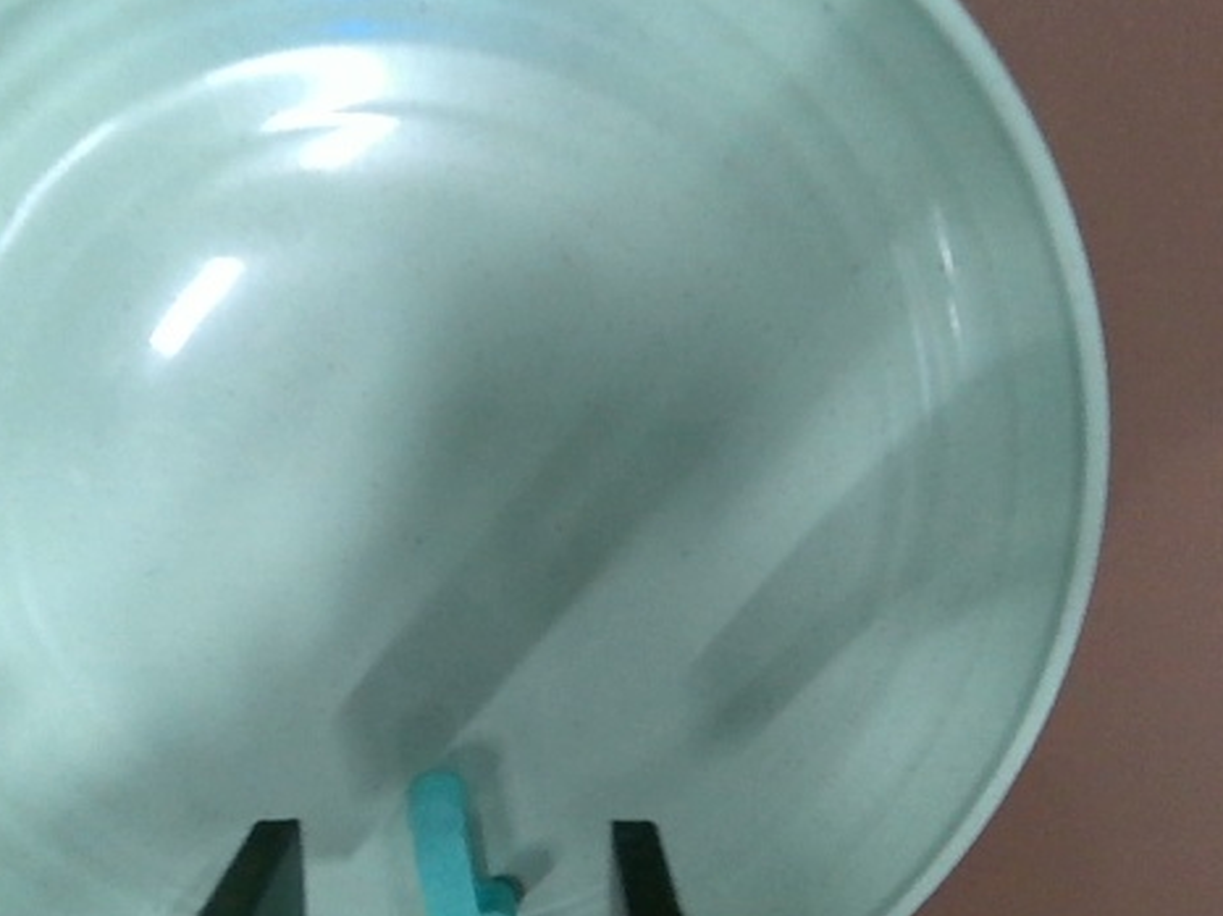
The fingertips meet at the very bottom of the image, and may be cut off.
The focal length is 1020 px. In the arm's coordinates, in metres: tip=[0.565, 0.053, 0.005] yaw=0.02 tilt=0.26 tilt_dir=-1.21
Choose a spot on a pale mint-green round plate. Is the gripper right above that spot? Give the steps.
Pale mint-green round plate: at (308, 326)
Spot straight below the gripper: (453, 870)
Offset right in the image ≈ -0.017 m
Offset up in the image ≈ 0.087 m
Image right, in the arm's axes = (cos(yaw), sin(yaw)) = (cos(0.02), sin(0.02)) = (1.000, 0.020)
Image up, in the arm's axes = (-sin(yaw), cos(yaw)) = (-0.020, 1.000)
Move = offset right * image right + offset up * image up = -0.017 * (1.000, 0.020) + 0.087 * (-0.020, 1.000) = (-0.019, 0.087) m
Target = tip + move = (0.565, 0.053) + (-0.019, 0.087) = (0.546, 0.140) m
Length of the move = sqrt((-0.019)^2 + 0.087^2) = 0.089 m
Lined up (within 0.02 m)? 0.089 >= 0.02, so no
